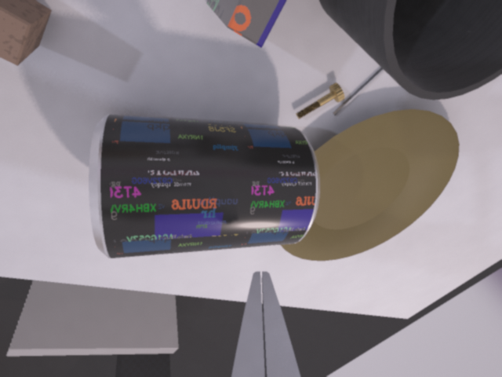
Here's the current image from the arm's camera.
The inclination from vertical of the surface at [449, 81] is 9 degrees.
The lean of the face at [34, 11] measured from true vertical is 0 degrees.
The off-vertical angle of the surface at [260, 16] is 90 degrees.
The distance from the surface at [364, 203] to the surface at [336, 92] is 132 mm.
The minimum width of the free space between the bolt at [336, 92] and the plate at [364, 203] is 19 mm.
